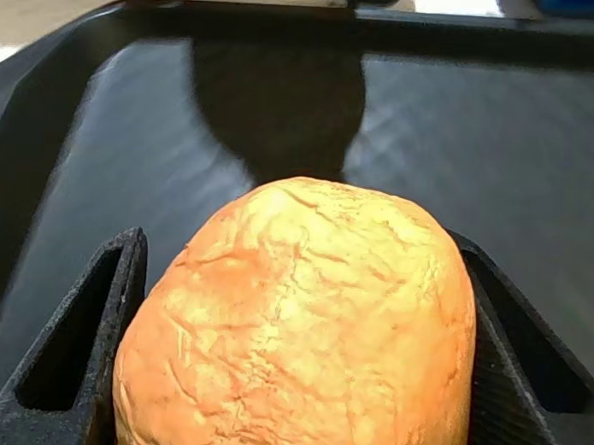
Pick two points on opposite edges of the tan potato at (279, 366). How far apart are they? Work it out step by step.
Real size ≈ 5.8 cm
Endpoints: (115, 364), (471, 369)
Size in the image = √((471 − 115)² + (369 − 364)²) = 356 px
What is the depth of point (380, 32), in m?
0.216
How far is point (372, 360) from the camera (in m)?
0.082
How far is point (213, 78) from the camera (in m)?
0.229
